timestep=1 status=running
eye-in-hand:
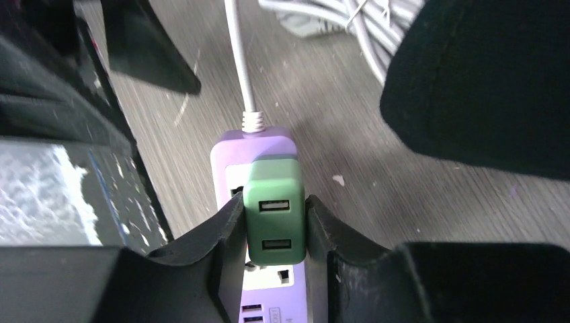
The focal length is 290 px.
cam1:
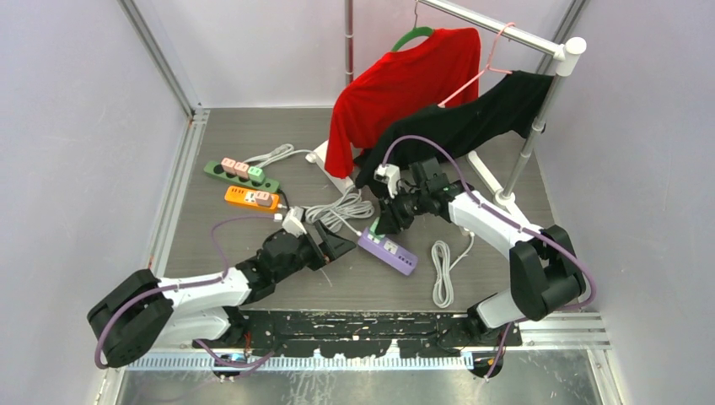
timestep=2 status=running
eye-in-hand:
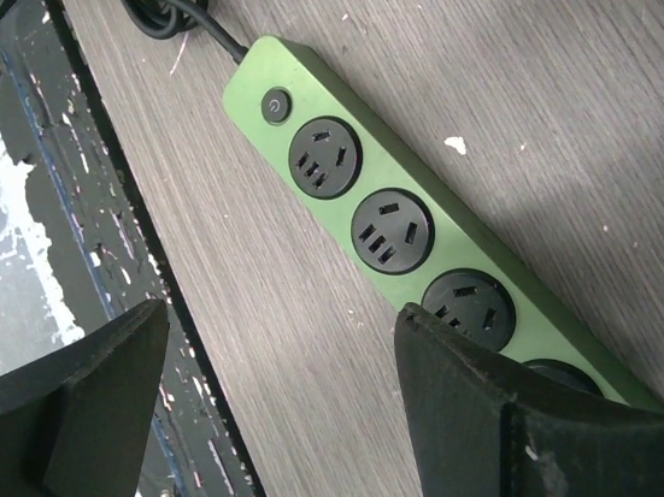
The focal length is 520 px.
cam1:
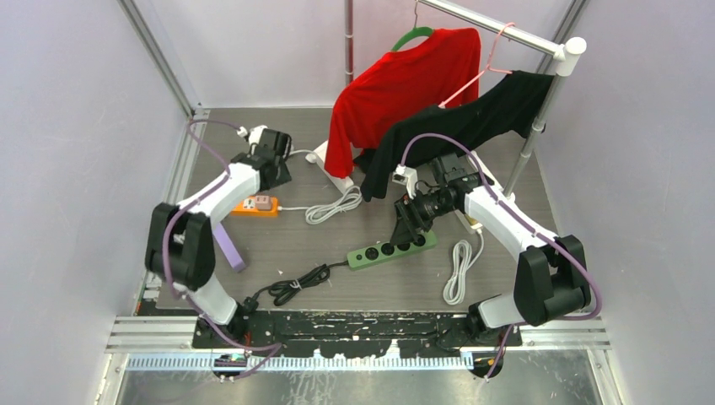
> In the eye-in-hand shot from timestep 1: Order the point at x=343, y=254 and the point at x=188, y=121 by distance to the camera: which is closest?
point at x=343, y=254
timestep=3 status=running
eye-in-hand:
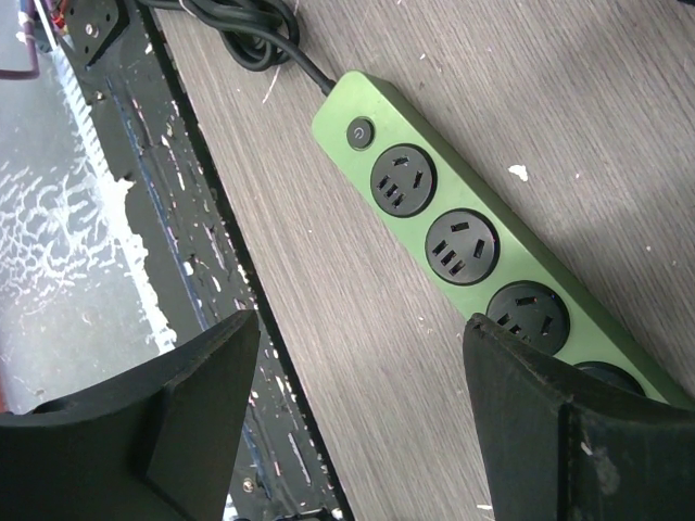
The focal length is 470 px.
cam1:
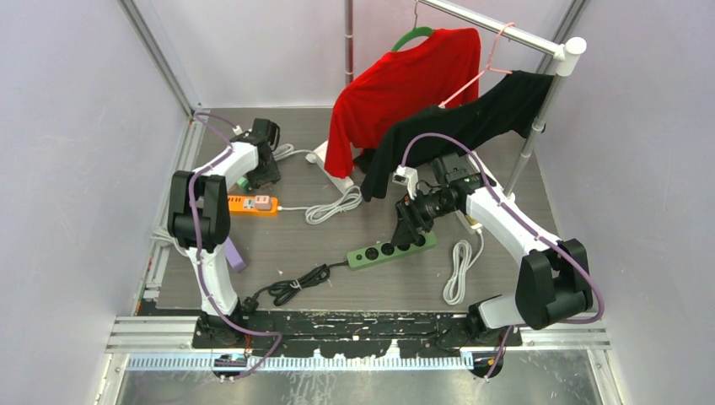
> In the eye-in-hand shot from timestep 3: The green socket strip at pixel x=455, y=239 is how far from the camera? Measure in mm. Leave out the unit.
220
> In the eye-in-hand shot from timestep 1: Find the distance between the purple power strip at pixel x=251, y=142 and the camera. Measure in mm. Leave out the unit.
158
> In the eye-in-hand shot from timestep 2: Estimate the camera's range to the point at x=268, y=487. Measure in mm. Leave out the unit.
310
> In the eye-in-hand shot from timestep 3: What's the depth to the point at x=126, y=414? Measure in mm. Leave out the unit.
72
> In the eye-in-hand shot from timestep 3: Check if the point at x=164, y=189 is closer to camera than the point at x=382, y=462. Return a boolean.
False
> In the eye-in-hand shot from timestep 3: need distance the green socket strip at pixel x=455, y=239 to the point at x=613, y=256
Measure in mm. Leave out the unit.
72
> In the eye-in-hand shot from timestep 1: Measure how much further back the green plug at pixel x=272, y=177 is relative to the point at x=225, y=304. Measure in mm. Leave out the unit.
45
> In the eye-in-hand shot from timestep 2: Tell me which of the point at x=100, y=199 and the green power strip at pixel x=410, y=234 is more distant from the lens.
point at x=100, y=199
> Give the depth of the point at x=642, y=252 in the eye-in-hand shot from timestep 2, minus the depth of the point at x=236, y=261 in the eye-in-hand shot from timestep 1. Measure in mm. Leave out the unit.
112
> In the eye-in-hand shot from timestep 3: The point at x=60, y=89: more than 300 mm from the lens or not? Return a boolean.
True
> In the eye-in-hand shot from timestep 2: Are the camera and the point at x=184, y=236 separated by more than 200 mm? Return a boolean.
True
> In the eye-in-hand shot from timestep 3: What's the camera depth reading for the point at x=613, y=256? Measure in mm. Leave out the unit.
209
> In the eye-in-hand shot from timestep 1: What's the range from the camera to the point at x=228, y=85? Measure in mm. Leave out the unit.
270
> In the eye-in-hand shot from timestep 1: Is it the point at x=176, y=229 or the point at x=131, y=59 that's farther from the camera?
point at x=176, y=229
